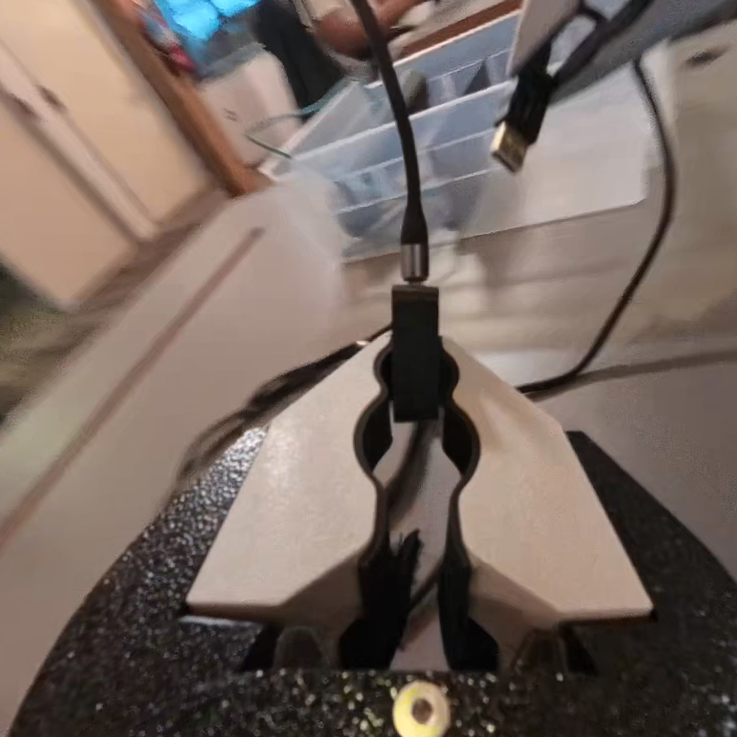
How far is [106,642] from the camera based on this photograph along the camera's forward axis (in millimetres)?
62

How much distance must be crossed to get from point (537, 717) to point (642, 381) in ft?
0.66

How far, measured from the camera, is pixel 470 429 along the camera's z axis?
9.4 cm

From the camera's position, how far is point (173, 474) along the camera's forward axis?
0.34 m

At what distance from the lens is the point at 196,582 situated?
6.8 centimetres

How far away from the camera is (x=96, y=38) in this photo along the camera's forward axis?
4.41m

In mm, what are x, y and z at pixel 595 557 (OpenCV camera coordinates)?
(34, 29, 66)

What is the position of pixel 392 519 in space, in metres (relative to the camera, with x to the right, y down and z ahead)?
(0.013, 0.074, 0.222)

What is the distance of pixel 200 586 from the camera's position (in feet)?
0.22

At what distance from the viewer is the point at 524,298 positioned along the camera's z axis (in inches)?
11.59

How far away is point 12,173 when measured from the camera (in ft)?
12.30

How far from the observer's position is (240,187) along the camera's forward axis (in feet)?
12.06

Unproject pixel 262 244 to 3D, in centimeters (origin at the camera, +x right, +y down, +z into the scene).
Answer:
(-12.6, -15.1, 61.0)
